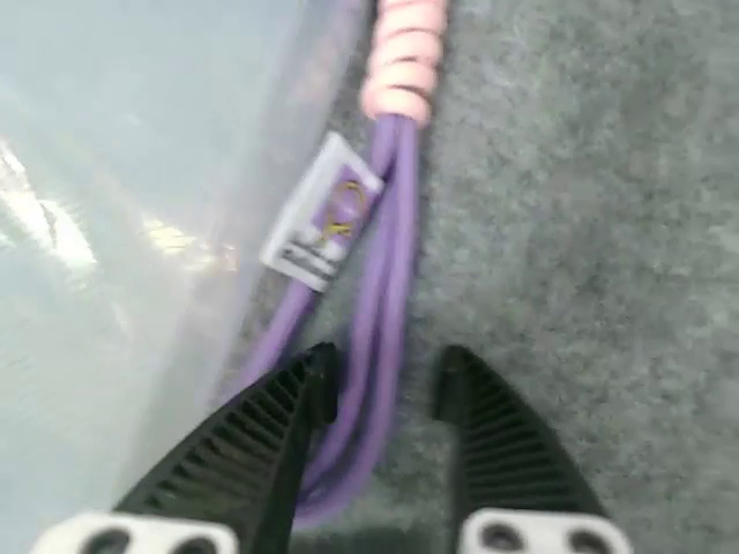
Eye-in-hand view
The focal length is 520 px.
How far from the camera would you say the spot at [16, 483] is?
Answer: 0.140 m.
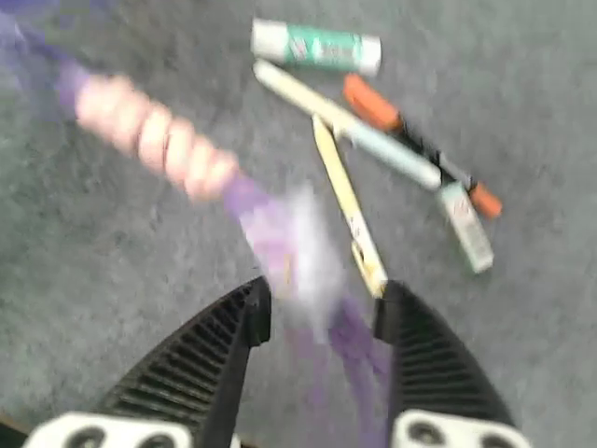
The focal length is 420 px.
How far from the camera would you say the spot at [262, 72] is?
Answer: 0.271 m.
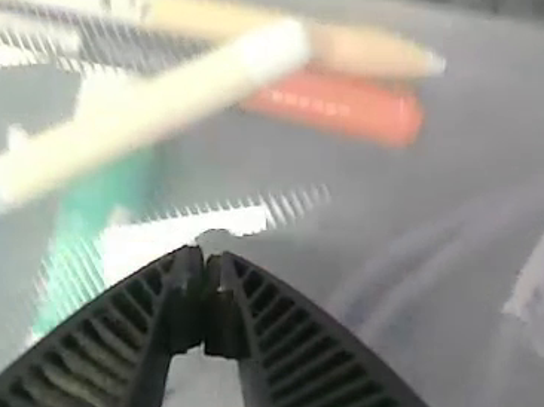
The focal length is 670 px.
How far from the camera would you say the spot at [49, 287] is?
Answer: 0.175 m.
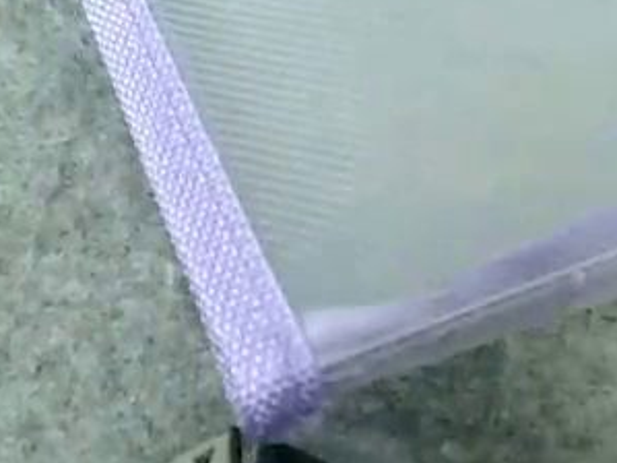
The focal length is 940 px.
How far from the camera would you say the spot at [65, 7] is?
Answer: 0.146 m.
